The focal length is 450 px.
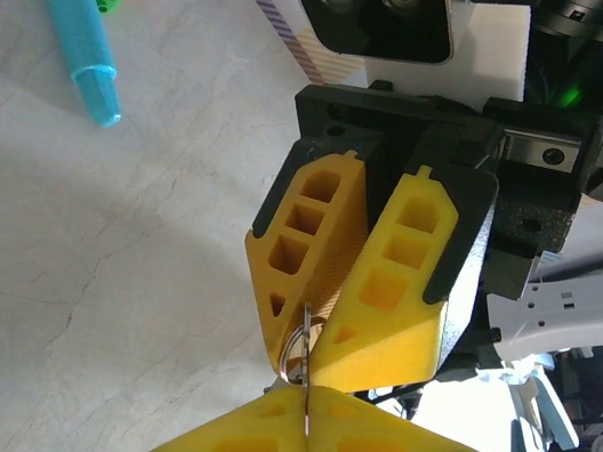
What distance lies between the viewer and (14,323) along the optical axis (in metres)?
0.254

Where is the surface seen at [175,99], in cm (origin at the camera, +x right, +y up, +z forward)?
(-11.4, 11.4, 40.9)

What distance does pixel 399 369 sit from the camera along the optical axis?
0.115 metres

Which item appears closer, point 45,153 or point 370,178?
point 370,178

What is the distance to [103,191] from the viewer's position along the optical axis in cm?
32.5

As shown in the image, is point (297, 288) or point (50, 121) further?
point (50, 121)

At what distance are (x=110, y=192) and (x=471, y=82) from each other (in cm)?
26.8

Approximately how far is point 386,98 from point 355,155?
0.029 metres

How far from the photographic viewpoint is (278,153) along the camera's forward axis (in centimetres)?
50.3

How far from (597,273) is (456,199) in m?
0.740

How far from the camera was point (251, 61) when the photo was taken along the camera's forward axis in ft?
1.711

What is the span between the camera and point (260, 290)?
123mm

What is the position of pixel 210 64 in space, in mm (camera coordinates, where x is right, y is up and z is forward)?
(-92, 165, 463)

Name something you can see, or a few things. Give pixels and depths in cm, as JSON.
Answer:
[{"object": "blue-tipped pen", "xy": [81, 48], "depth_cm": 31.8}, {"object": "thin silver key", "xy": [305, 331], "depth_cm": 11.6}]

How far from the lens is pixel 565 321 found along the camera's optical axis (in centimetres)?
37.2

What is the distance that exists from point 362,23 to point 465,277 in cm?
7.3

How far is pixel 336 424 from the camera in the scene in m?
0.072
